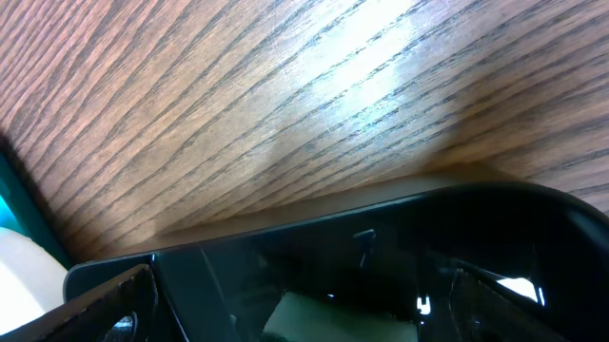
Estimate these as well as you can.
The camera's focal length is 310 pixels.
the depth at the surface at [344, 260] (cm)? I'd estimate 12.6 centimeters.
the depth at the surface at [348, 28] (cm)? I'd estimate 10.5 centimeters.
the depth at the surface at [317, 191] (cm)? I'd estimate 12.5 centimeters.
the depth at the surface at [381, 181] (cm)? I'd estimate 11.5 centimeters.
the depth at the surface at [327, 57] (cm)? I'd estimate 11.0 centimeters.
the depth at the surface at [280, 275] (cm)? I'd estimate 14.0 centimeters.
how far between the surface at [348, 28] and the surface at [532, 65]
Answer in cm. About 5.7 centimeters.
